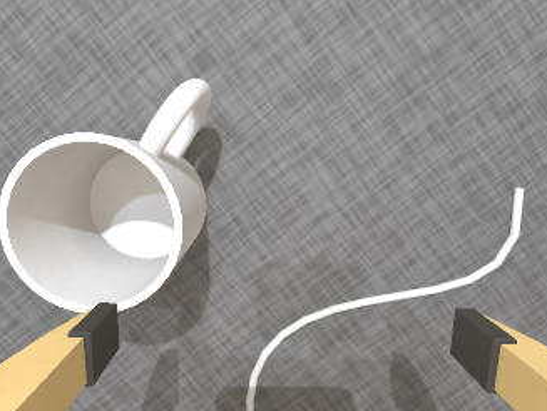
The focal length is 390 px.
How far does the mug @ column 107, row 209 lie from the point of view of this shot in cm?
That's 21.4 centimeters.

Judging from the image, how far is the point at column 66, row 112 from the mug @ column 107, row 209 in cm?
Roughly 5.8 centimeters in a straight line.

Work out how far the point at column 66, row 112 is from the camera's viewpoint. Answer in cm.
Maybe 21.1 centimeters.

What's the camera's distance to the point at column 228, row 154 in cm?
Estimated at 22.0 centimeters.

What distance separates the point at column 228, row 154 from the point at column 201, row 351 in cm?
They're about 12.1 centimeters apart.

I'm wondering how far the point at column 238, row 202 is from the point at column 290, row 44. Answer in cm.
About 9.1 centimeters apart.

How much distance separates the camera from the point at column 455, row 102 in cm?
The depth is 22.5 centimeters.

